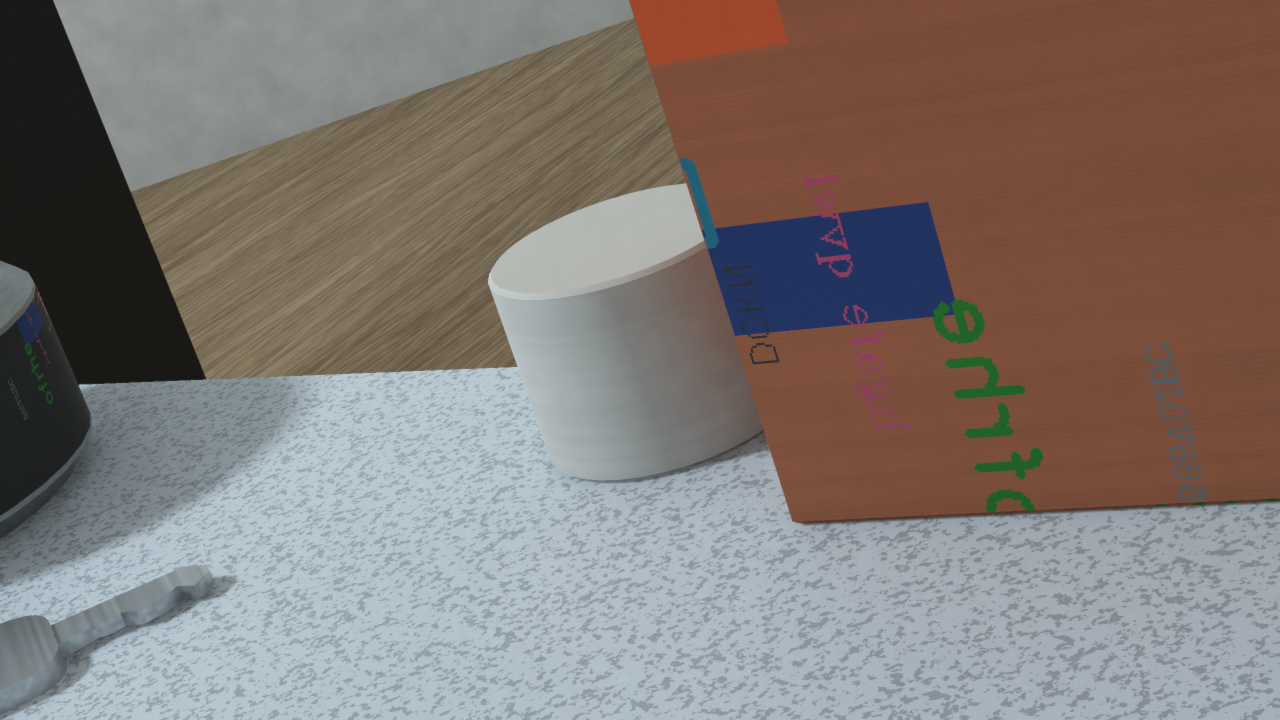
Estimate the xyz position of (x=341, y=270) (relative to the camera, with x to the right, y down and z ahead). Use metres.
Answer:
(-0.379, -0.114, 2.974)

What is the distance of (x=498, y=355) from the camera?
2.504 metres

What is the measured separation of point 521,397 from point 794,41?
0.118 meters

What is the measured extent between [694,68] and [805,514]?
0.060 meters

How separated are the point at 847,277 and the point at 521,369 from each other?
0.069m

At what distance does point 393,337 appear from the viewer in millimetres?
2667

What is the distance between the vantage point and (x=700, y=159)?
280 millimetres

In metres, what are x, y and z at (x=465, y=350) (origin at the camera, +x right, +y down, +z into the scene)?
(-0.190, -0.010, 2.551)

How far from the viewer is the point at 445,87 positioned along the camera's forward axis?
3.734 m

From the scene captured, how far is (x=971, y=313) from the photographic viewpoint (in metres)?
0.273

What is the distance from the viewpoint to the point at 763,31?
0.879 feet

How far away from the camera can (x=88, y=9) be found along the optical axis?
3.634 meters

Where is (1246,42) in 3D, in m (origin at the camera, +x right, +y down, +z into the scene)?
(0.063, -0.033, 0.243)

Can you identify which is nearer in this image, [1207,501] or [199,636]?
[1207,501]

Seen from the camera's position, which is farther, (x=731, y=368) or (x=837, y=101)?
(x=731, y=368)

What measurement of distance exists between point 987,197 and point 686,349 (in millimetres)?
66

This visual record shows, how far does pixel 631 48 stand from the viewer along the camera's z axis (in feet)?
11.795

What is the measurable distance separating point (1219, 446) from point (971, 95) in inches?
1.94

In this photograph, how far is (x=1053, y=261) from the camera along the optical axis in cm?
26.5

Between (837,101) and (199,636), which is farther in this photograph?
(199,636)
